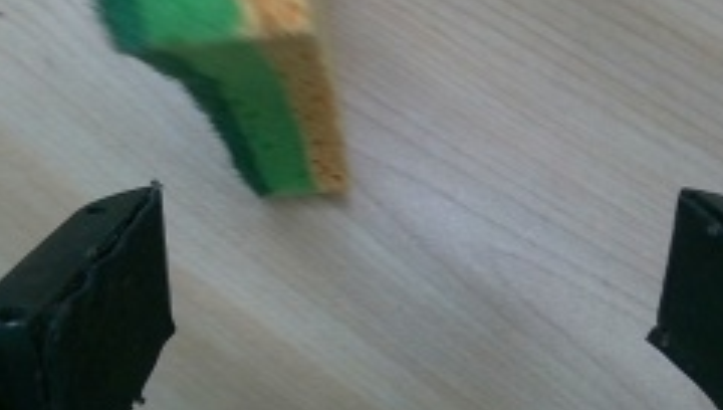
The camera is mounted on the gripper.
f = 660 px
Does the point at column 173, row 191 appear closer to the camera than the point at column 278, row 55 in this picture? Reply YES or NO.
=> NO
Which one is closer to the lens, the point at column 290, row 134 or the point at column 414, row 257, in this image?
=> The point at column 290, row 134
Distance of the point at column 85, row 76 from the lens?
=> 17.8 cm
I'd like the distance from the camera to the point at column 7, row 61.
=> 17.9 cm
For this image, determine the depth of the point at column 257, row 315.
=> 16.5 cm
